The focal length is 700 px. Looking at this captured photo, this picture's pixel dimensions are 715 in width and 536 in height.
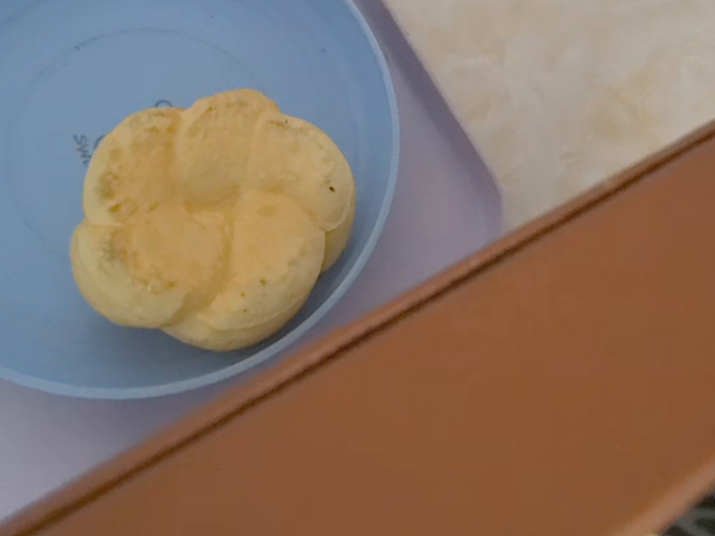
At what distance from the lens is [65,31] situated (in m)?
0.284

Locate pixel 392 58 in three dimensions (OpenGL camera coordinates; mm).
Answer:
(17, 89, -314)

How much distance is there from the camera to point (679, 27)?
35.4 centimetres

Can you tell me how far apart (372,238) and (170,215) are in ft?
0.233

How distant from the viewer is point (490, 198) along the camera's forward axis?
296mm

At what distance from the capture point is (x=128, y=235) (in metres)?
0.227

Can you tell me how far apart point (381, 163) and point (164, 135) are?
8.1 centimetres

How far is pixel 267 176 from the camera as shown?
24.4 cm

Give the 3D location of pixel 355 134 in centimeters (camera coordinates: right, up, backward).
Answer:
(0.0, 5.0, -28.1)

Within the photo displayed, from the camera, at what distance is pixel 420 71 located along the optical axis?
307 mm

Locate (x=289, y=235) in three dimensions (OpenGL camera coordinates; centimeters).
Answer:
(-2.2, 1.0, -23.6)

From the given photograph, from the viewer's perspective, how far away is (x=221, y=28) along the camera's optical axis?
0.296m

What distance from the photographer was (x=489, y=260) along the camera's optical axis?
80 millimetres

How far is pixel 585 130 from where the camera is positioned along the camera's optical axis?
1.064 feet
